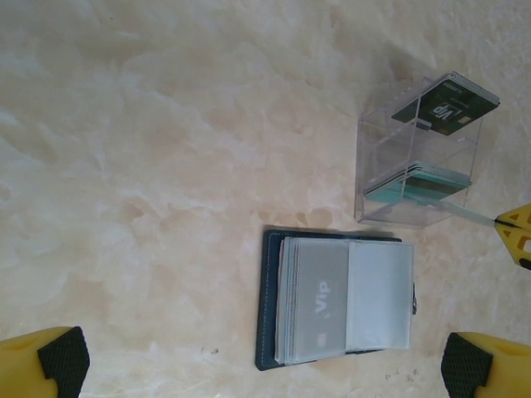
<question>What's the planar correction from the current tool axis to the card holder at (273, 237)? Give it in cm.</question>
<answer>The gripper should go 0.6 centimeters to the right and 6.3 centimeters down.</answer>
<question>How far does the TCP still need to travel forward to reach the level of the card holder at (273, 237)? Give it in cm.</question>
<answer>Estimated 16.9 centimeters.</answer>
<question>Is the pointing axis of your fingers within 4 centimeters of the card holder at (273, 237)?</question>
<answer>no</answer>
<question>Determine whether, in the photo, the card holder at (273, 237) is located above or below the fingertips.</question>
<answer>In the photo, the card holder at (273, 237) is above the fingertips.</answer>
